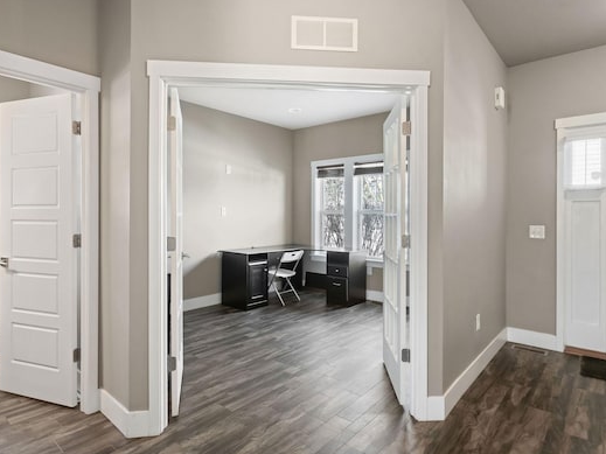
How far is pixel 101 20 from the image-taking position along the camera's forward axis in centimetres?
238

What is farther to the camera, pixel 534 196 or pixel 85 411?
pixel 534 196

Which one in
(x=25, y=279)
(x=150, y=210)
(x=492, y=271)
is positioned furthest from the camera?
(x=492, y=271)

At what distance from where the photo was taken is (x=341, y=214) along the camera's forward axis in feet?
20.1

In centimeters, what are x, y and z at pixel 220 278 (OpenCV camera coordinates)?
(-119, 74, 537)

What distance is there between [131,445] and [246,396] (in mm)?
798

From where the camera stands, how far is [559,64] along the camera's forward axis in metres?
3.46

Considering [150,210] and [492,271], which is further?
[492,271]

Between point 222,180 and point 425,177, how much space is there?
375 centimetres

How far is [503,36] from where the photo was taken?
312 cm

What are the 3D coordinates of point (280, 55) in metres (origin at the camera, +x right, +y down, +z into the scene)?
(-0.13, -1.01, 2.20)

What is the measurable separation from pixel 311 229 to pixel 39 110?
438 cm

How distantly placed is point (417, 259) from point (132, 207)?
1.73m

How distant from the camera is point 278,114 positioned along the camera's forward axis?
557 centimetres

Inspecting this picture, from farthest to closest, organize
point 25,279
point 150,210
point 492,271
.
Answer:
point 492,271, point 25,279, point 150,210

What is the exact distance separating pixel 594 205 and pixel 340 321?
2.83 m

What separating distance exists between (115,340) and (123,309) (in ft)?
0.80

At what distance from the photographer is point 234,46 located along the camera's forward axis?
2.17 m

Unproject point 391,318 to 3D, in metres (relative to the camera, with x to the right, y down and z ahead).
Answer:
(0.68, 0.69, 2.81)

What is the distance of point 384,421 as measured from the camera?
7.56ft

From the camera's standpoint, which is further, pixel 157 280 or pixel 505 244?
pixel 505 244

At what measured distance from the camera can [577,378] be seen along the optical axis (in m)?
2.92

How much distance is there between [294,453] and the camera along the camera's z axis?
202cm
